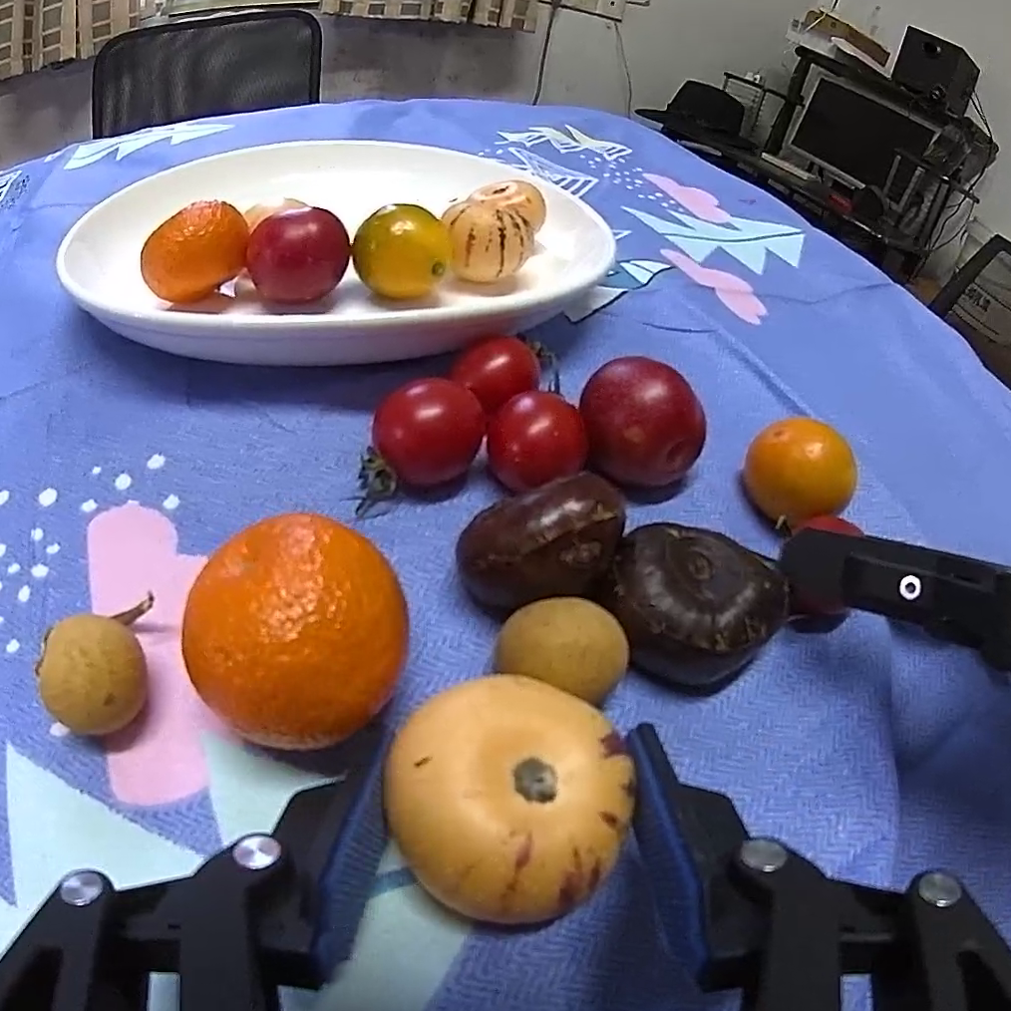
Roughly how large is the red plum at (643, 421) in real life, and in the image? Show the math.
True span ~ 4.0 cm
Endpoints: (631, 357), (656, 488)
Span in pixels = sqrt((656 - 631)**2 + (488 - 357)**2) = 133 px
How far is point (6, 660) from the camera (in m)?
0.114
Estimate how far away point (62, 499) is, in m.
0.146
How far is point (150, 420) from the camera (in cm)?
16.8
